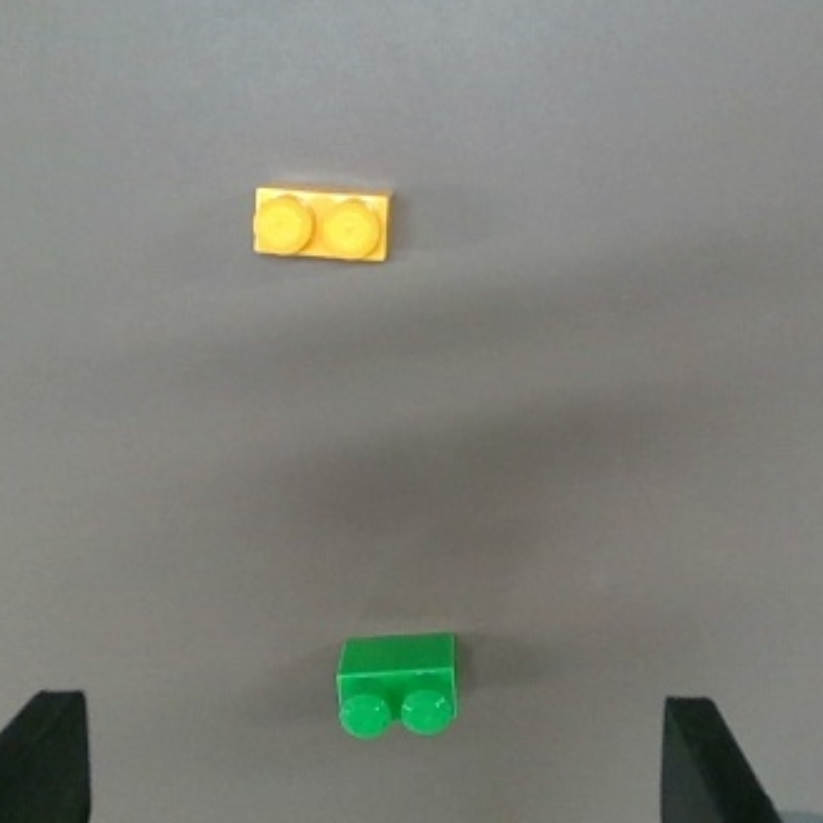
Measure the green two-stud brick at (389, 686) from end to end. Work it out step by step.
Physical size ~ 6.1 cm
Opposite edges: (340, 689), (455, 683)
Size in pixels = sqrt((455 - 340)**2 + (689 - 683)**2) = 115 px
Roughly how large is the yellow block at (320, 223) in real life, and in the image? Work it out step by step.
Physical size ~ 6.2 cm
Opposite edges: (254, 219), (386, 228)
Size in pixels = sqrt((386 - 254)**2 + (228 - 219)**2) = 132 px
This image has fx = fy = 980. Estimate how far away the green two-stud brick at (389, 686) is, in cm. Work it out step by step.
Distance = focal length * physical size / size in pixels = 980 * 6.1 / 115 = 52.0 cm
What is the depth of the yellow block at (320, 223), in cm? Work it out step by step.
Distance = focal length * physical size / size in pixels = 980 * 6.2 / 132 = 46.0 cm
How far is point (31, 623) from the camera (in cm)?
54.9
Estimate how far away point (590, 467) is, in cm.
52.7
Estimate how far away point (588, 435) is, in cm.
52.3
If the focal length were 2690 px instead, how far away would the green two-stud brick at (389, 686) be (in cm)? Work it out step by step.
Distance = focal length * physical size / size in pixels = 2690 * 6.1 / 115 = 142.7 cm
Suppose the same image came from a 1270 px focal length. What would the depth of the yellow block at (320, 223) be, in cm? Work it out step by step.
Distance = focal length * physical size / size in pixels = 1270 * 6.2 / 132 = 59.7 cm
